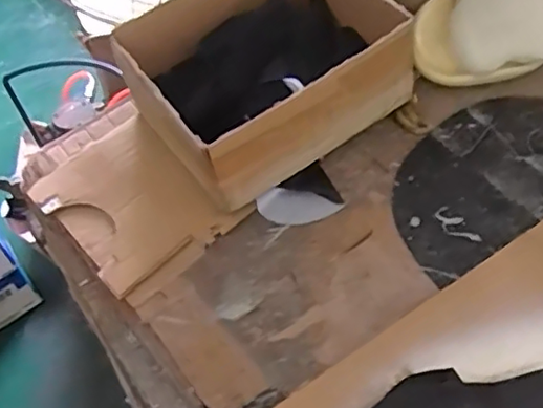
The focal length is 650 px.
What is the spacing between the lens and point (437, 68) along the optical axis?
95.1 cm

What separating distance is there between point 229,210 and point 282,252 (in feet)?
0.292

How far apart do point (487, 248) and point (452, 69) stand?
0.927 ft

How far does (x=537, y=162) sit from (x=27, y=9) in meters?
2.377

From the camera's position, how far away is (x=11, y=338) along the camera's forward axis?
1.723m

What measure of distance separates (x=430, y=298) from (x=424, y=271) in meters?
0.040

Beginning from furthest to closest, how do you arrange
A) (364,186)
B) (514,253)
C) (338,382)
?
(364,186) > (514,253) > (338,382)

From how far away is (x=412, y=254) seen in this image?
0.821m

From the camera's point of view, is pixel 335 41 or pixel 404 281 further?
pixel 335 41

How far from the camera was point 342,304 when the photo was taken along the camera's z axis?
797mm

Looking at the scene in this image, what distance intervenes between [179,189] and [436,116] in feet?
1.265

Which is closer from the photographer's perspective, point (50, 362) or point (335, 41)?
point (335, 41)

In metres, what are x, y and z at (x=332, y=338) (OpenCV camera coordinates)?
(0.074, 0.163, 0.776)

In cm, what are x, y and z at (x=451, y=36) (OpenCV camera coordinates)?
(26.0, -24.1, 95.0)

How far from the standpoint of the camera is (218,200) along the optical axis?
819 mm

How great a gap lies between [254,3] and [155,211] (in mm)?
364

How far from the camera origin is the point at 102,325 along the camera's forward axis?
833 mm

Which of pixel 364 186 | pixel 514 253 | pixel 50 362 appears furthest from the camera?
pixel 50 362

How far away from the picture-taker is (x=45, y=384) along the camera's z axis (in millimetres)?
1639

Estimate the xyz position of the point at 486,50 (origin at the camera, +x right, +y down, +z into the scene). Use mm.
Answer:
(305, -216, 929)

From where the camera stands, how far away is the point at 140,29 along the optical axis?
3.058 ft

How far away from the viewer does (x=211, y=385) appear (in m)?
0.763

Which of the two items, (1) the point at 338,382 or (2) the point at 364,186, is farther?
(2) the point at 364,186
